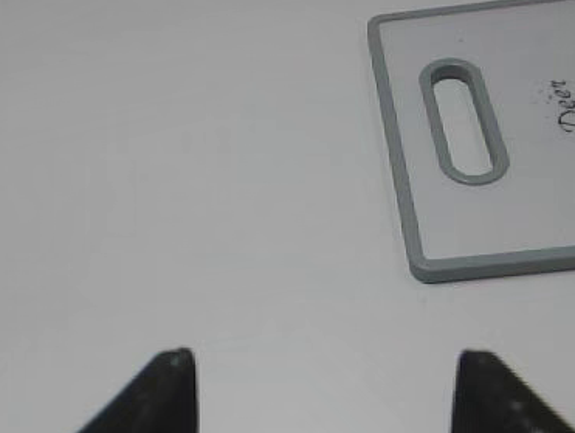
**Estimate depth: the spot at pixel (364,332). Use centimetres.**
39.4 centimetres.

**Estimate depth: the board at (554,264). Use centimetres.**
40.1 centimetres.

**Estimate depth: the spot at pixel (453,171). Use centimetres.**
44.5 centimetres.

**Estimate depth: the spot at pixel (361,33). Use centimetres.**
54.6 centimetres.

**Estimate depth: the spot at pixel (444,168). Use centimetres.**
44.8 centimetres.

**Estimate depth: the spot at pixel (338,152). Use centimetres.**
47.4 centimetres.

